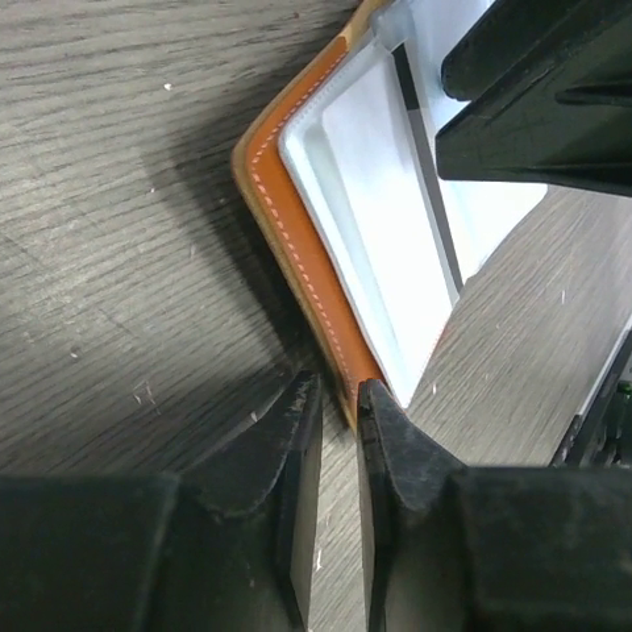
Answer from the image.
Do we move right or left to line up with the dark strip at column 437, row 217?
Right
